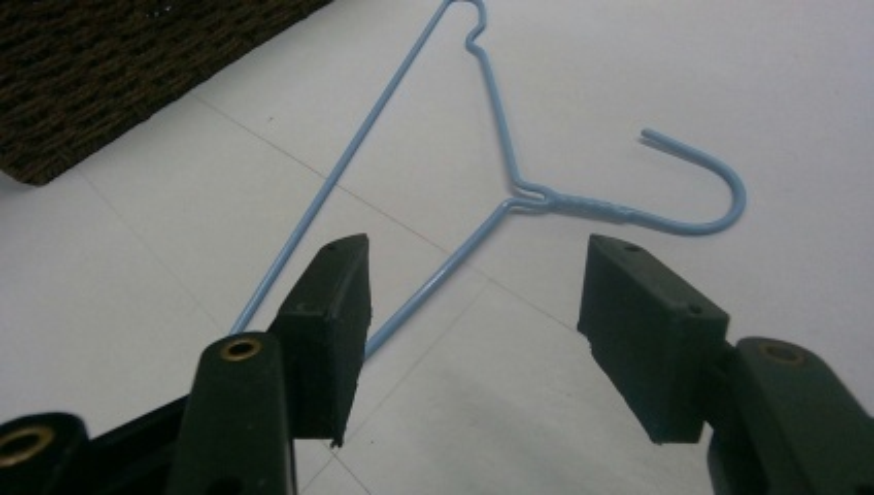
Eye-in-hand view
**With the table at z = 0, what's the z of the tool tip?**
The drop is 7.1cm.

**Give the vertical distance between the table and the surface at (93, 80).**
It's 3.9cm up.

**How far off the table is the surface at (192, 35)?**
It's 3.1cm up.

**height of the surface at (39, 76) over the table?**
Its height is 5.4cm.

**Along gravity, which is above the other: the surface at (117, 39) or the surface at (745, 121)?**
It's the surface at (117, 39).

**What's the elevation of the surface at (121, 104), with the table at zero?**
Its height is 1.9cm.

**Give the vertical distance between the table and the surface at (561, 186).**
Its height is 0.0cm.

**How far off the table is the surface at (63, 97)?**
It's 3.9cm up.

